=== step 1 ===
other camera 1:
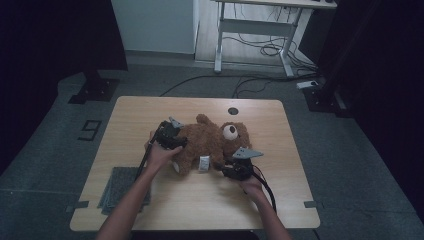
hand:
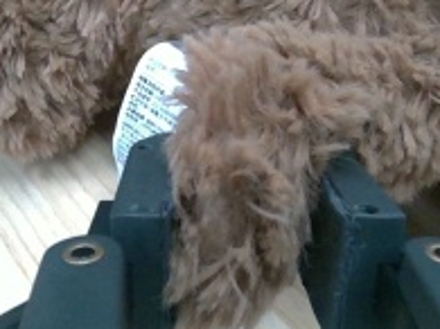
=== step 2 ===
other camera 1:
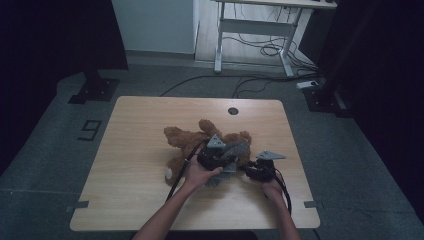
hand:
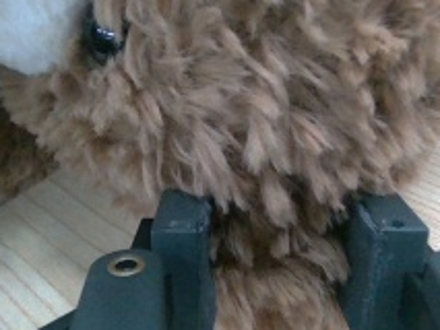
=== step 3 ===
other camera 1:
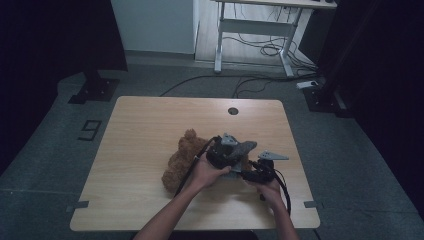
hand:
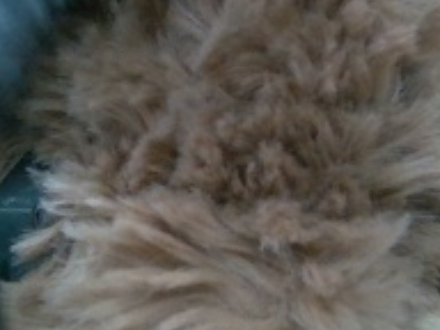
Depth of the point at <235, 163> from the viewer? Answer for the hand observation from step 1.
0.079 meters.
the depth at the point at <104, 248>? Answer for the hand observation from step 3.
0.069 meters.
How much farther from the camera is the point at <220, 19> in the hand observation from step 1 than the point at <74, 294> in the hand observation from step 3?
0.070 meters.
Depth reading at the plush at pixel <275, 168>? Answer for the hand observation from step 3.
0.068 meters.
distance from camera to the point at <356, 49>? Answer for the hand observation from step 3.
0.068 meters.
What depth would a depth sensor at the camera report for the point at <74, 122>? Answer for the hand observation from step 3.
0.073 meters.
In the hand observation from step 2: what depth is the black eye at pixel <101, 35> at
0.073 meters.
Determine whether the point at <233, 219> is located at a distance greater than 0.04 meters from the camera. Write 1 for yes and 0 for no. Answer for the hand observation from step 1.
1
